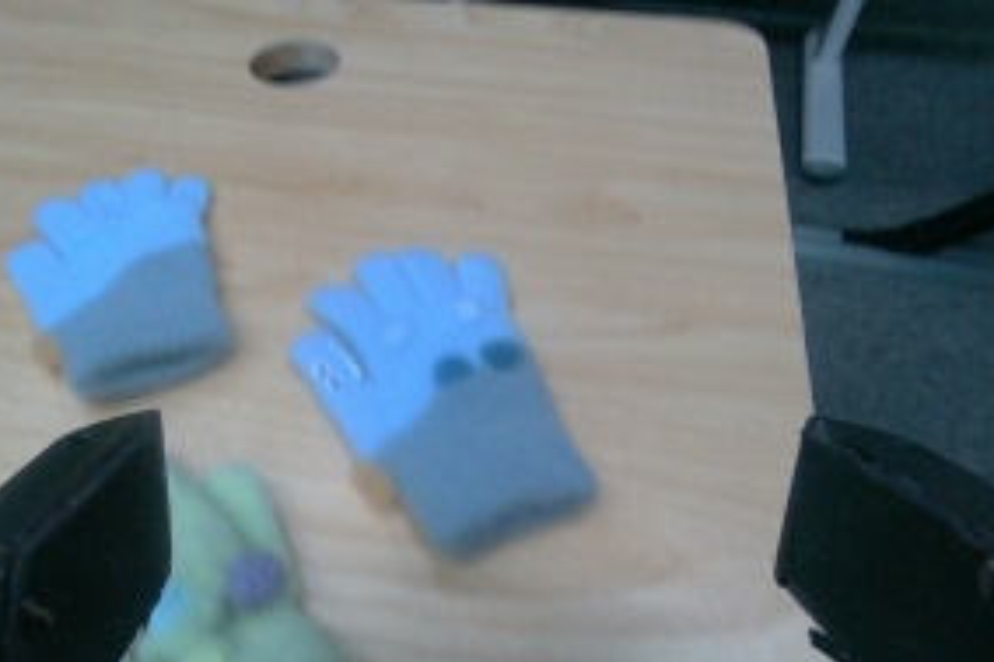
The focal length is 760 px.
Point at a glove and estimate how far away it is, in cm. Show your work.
Location: (421, 376)
Opposite edges: (343, 439), (533, 357)
Span in the image = √((533 - 343)² + (439 - 357)²) = 207 px
Real span ≈ 7.1 cm
Depth = focal length × real span / span in the image = 760 × 7.1 / 207 = 26.1 cm
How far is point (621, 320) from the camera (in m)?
0.29
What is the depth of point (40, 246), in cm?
31.5
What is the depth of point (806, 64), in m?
1.58
